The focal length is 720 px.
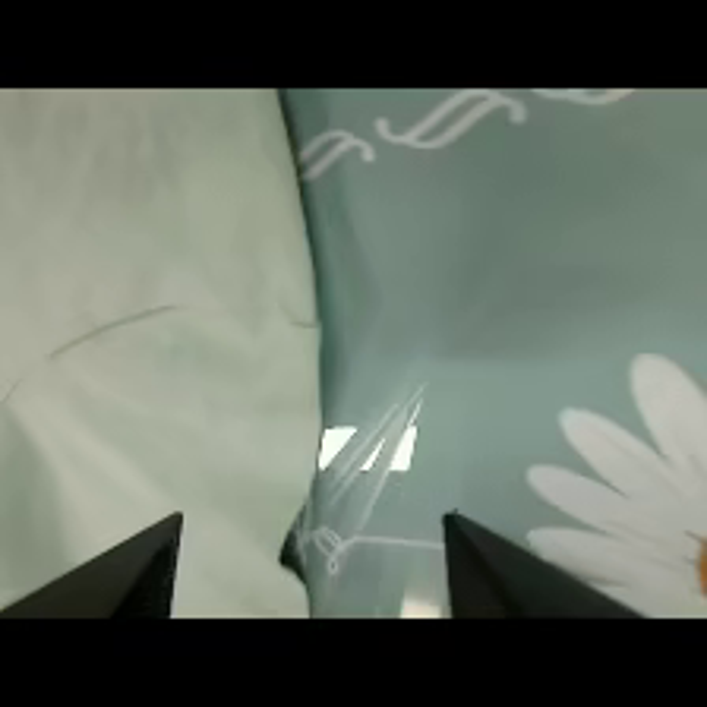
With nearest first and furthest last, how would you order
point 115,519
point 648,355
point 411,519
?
point 648,355 → point 411,519 → point 115,519

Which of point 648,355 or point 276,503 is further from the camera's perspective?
point 276,503

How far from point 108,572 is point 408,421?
0.101 m

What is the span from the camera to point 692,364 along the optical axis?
0.164 metres

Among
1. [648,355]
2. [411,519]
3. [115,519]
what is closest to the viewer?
[648,355]

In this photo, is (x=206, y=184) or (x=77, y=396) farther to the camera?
(x=77, y=396)

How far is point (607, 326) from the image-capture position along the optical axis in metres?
0.170

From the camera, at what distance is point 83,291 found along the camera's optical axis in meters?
0.263

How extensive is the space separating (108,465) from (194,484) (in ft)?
0.161

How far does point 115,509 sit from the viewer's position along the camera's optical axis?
325 mm

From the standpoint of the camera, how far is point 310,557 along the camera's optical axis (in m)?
0.271

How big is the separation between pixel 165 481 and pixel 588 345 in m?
0.178

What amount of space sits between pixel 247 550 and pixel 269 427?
69 mm

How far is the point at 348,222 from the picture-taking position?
19.3 centimetres

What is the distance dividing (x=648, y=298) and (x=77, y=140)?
172 mm

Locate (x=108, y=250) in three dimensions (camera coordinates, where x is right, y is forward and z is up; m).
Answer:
(-0.067, 0.246, 0.048)

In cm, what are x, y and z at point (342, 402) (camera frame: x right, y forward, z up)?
(1.1, 22.5, -0.3)

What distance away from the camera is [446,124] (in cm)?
16.7

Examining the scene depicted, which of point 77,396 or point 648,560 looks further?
point 77,396

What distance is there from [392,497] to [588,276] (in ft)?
0.319

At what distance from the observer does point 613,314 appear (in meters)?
0.168

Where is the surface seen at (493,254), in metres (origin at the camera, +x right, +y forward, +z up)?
(0.046, 0.177, 0.034)

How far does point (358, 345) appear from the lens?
8.31 inches
